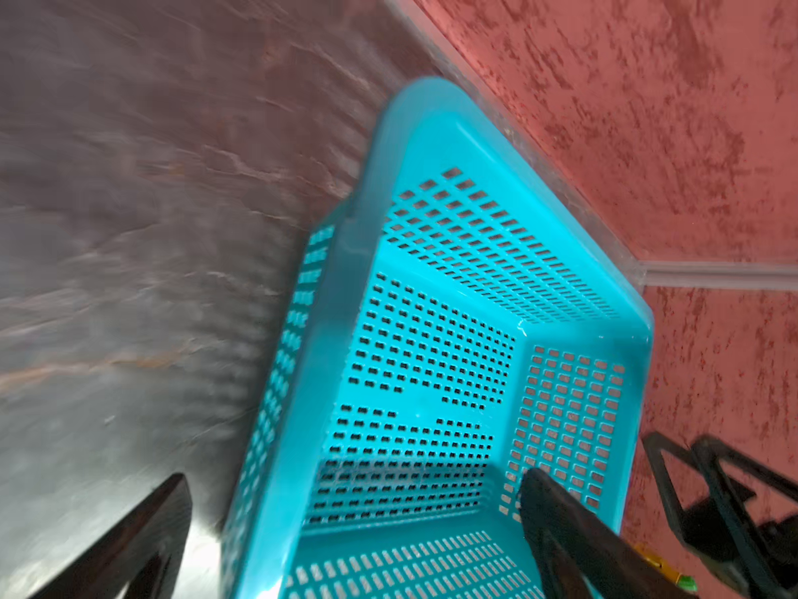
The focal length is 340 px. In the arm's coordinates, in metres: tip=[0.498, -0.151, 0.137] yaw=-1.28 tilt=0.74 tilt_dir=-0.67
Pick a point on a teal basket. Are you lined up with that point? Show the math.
Teal basket: pixel (461, 363)
Where the gripper would land, going straight down: (230, 379)
Offset right in the picture ≈ 0.202 m
Offset up in the picture ≈ -0.021 m (as if seen from straight overhead; perspective puts the point's pixel above the landing spot)
Picture right, in the arm's axes = (cos(yaw), sin(yaw)) = (cos(-1.28), sin(-1.28)) = (0.287, -0.958)
Picture up, in the arm's axes = (-sin(yaw), cos(yaw)) = (0.958, 0.287)
Move = offset right × picture right + offset up × picture up = 0.202 × (0.287, -0.958) + (-0.021) × (0.958, 0.287) = (0.038, -0.200) m
New position = tip + move = (0.498, -0.151) + (0.038, -0.200) = (0.536, -0.351) m
Length of the move = √(0.038² + (-0.200)²) = 0.204 m
Lined up (within 0.02 m)? 0.204 ≥ 0.02, so no
